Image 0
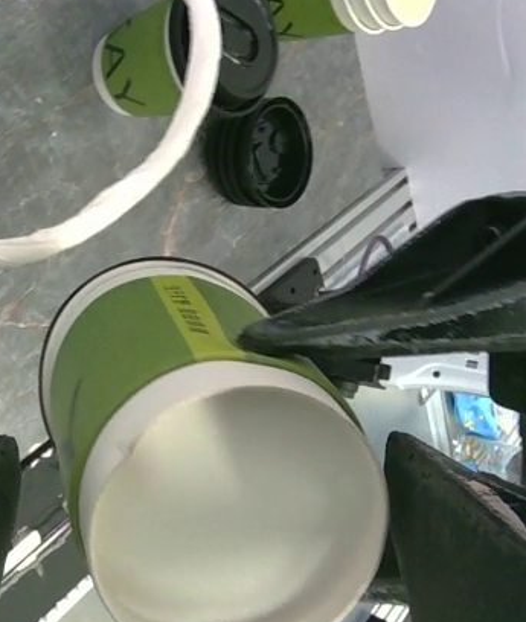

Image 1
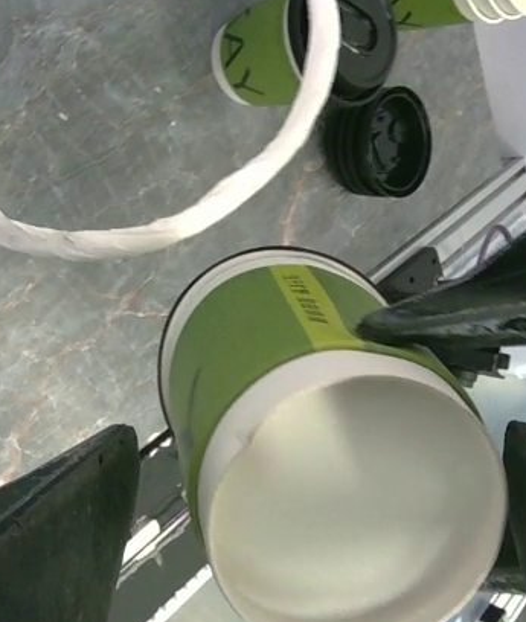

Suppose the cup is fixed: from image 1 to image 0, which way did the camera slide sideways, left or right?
right

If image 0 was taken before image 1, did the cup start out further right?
no

